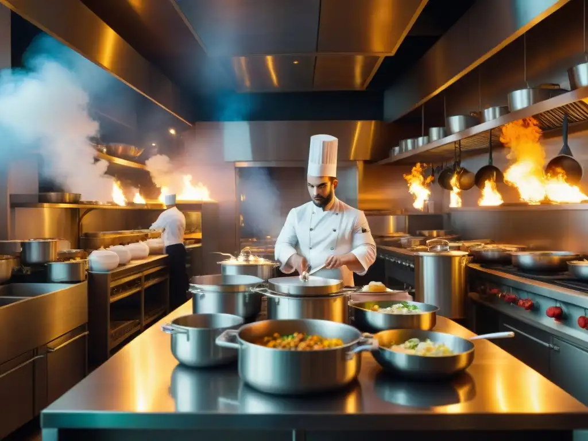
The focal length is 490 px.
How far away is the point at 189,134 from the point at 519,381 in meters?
5.99

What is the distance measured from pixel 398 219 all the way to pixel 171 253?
276 cm

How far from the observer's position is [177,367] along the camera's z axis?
146 cm

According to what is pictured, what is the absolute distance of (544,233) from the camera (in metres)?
3.86

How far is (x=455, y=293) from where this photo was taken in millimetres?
3799

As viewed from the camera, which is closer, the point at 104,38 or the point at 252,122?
the point at 104,38

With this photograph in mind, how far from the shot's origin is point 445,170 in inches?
197

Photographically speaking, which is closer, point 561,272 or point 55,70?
point 561,272

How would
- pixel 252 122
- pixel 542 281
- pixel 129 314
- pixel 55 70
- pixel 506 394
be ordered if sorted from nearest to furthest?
pixel 506 394 < pixel 542 281 < pixel 55 70 < pixel 129 314 < pixel 252 122

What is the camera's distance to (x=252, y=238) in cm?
676

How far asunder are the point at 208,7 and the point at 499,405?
2.08 meters

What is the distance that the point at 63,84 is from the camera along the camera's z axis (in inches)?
167

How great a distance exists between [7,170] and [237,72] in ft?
6.45

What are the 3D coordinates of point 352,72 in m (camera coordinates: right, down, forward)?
(0.51, -1.29, 4.30)

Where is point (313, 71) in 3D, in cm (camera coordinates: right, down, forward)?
(17, -133, 439)

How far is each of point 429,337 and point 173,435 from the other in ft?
2.59

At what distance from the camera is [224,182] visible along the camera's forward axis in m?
6.79

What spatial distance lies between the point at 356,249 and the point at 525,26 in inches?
64.9

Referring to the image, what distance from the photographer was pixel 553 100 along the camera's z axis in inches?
108

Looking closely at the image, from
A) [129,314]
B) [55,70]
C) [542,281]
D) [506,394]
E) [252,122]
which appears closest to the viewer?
[506,394]

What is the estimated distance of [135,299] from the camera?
5.31 meters

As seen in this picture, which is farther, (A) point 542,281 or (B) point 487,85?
(B) point 487,85

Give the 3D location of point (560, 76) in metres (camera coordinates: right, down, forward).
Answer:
(1.93, -1.05, 3.58)
